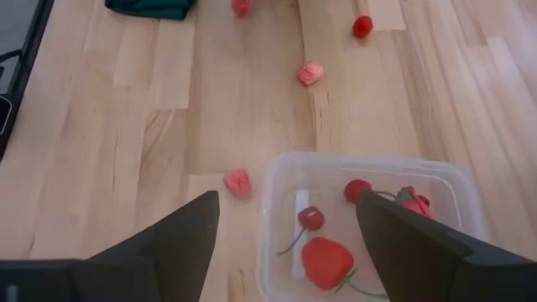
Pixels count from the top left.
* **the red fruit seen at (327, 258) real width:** 4.2 cm
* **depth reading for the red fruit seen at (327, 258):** 22.4 cm
